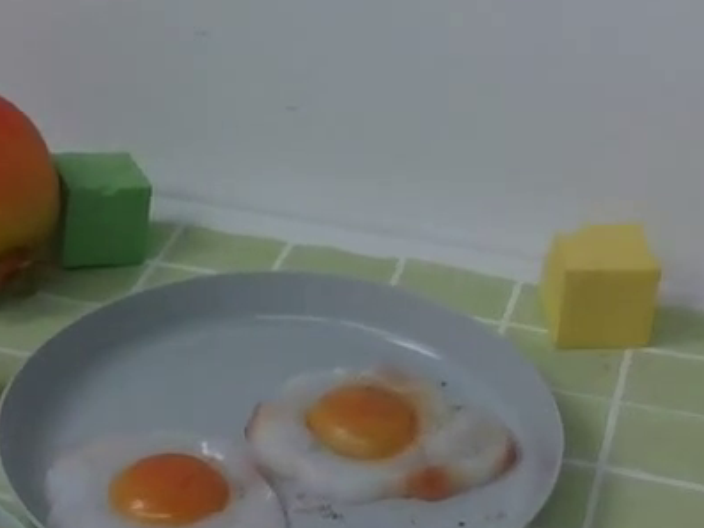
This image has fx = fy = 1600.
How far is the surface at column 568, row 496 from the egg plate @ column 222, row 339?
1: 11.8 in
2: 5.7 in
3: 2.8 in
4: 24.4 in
2
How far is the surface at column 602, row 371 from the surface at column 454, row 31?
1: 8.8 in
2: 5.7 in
2
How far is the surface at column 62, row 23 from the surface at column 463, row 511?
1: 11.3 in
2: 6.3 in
1
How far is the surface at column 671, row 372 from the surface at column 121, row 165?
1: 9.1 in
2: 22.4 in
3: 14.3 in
1
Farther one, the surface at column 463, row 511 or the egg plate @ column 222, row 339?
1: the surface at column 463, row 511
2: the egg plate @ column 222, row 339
2
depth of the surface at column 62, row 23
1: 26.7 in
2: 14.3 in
1
